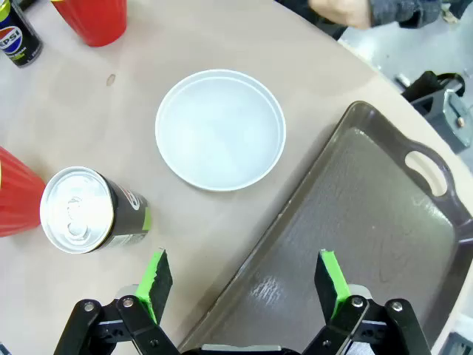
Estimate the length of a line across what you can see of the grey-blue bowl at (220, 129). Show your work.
Physical size ≈ 11.4 cm
Edge pixels: (155, 130), (285, 130)
Apparent size = 285 - 155 = 130 px
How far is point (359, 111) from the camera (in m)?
0.279
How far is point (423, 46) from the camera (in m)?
1.553
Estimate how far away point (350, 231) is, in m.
0.270
